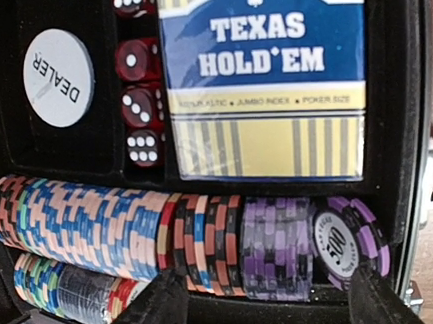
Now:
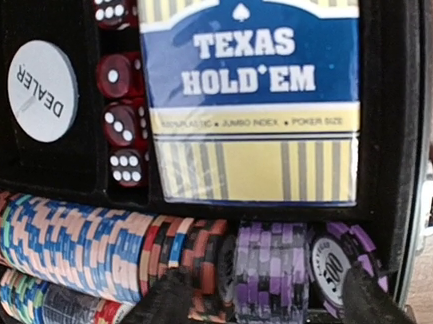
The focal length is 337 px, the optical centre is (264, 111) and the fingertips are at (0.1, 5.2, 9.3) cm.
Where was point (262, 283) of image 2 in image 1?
[268, 256]
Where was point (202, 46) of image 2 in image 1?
[218, 30]
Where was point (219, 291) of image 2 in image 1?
[239, 262]
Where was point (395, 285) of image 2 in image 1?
[400, 261]
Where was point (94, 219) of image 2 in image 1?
[111, 198]
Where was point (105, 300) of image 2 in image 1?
[121, 278]
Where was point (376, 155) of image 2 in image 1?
[381, 132]
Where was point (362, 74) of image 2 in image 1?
[367, 55]
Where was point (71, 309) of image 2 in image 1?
[86, 290]
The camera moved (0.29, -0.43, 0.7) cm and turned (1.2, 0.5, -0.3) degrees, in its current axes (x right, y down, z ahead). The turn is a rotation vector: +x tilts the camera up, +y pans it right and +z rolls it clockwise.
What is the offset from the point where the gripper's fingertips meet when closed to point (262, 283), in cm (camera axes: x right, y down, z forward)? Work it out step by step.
Match in image 1: (268, 256)
Lens distortion: too large to triangulate
Estimated depth ≈ 9.3 cm
Right of the camera ≈ -0.1 cm
Down from the camera ≈ 5.2 cm
Offset = (right, down, depth) − fingertips = (-0.1, 5.2, 9.3) − (0.1, 5.2, 9.3) = (-0.2, 0.0, 0.0) cm
Between the fingers? yes
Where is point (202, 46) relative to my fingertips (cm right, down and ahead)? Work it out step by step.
Match in image 1: (218, 30)
Lens distortion: small
Corrected for the turn = (218, 30) rotated by (-1.2, -0.5, 0.3) degrees = (216, 37)
Shift in x = 216 − 202 = 14 px
Pixels from centre = 216 − 264 = -48 px
Depth = (focal length × move right − pixels from centre × move ahead) ÷ shift = (337 × 0.29 − (-48) × 0.7) ÷ 14 = (97.73 − (-33.6)) ÷ 14 = 131.33 ÷ 14 = 9.4 cm
Right of the camera = (x − centre x) × depth ÷ focal length = (202 − 264) × 9.4 ÷ 337 = -1.7 cm
Down from the camera = (y − centre y) × depth ÷ focal length = (46 − 111) × 9.4 ÷ 337 = -1.8 cm
Offset = (right, down, depth) − fingertips = (-1.7, -1.8, 9.4) − (0.1, 5.2, 9.3) = (-1.8, -7.0, 0.1) cm
Between the fingers? no
